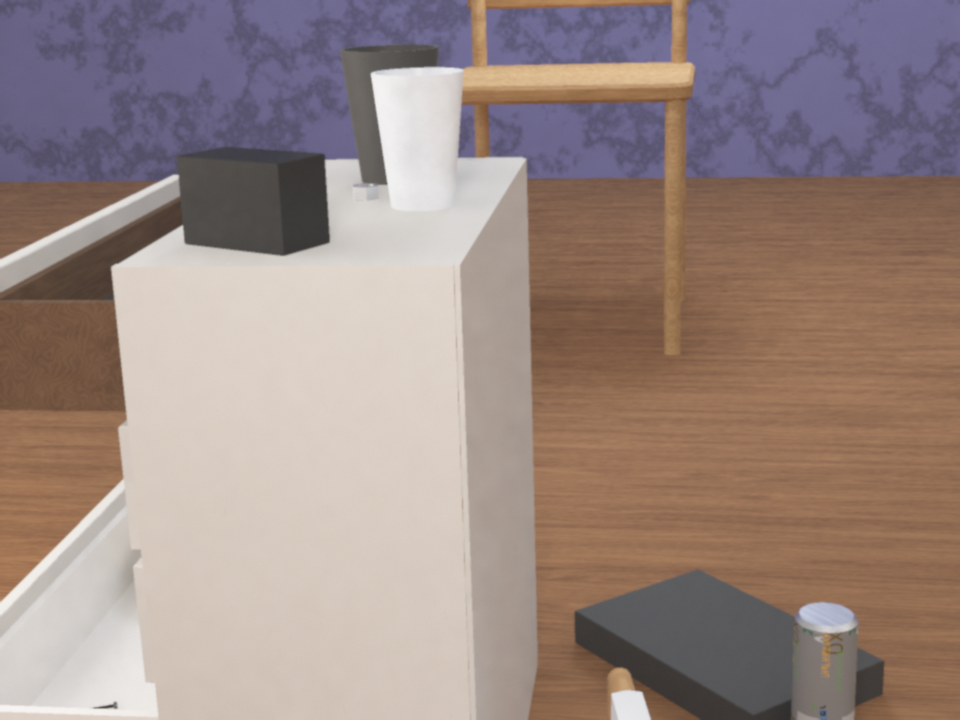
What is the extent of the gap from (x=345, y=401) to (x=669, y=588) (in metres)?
0.70

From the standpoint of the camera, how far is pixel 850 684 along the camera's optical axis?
4.033ft

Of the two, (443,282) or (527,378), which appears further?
(527,378)

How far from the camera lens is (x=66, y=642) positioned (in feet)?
4.08

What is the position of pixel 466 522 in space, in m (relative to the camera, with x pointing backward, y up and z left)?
(-0.931, -0.104, 0.009)

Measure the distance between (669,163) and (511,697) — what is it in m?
1.38

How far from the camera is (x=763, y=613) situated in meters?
1.45

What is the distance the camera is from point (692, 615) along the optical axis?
4.770 feet

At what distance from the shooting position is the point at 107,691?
119.2 cm

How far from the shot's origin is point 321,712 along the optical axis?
97.9cm

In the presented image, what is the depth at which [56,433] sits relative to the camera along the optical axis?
2.18 metres

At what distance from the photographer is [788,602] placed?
1558 mm

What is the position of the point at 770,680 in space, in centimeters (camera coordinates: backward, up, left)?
(-132.3, -29.2, -26.5)

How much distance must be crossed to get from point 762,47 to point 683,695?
3118 millimetres

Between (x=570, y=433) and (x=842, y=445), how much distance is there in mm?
384

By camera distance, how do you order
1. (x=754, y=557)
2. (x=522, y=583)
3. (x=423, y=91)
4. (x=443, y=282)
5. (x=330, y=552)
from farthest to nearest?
(x=754, y=557) → (x=522, y=583) → (x=423, y=91) → (x=330, y=552) → (x=443, y=282)
